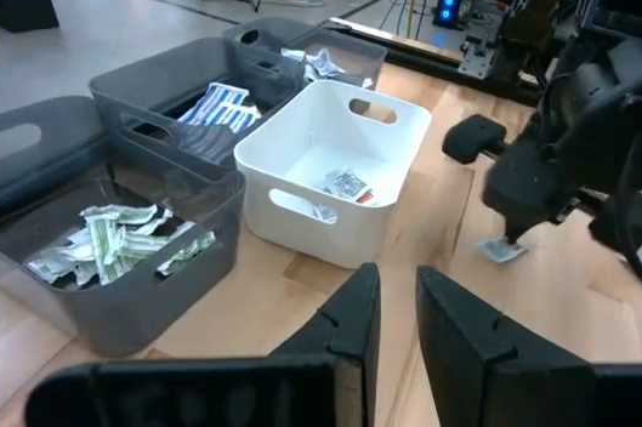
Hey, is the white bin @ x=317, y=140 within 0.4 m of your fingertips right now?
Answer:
yes
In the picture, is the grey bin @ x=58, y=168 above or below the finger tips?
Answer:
above
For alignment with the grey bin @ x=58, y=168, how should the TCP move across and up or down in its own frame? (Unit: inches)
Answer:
10.6 in left, then 0.9 in down
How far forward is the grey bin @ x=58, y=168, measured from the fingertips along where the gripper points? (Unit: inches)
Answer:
around 8.7 in
